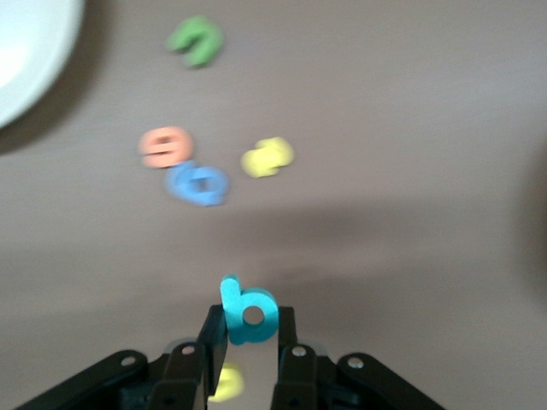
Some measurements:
What's the range from the camera to pixel (76, 378) in m? Reply in plain English. Pixel (76, 378) sits 0.10 m from the camera.
Looking at this photo, is pixel (38, 24) or pixel (83, 381) farther from where the picture was taken? Reply in plain English. Looking at pixel (38, 24) and pixel (83, 381), the one further back is pixel (38, 24).
Measure how far pixel (83, 381) and pixel (7, 169) are from each other. (Unit: m) Reply in plain English. The 3D distance between pixel (83, 381) and pixel (7, 169) comes to 0.18 m.
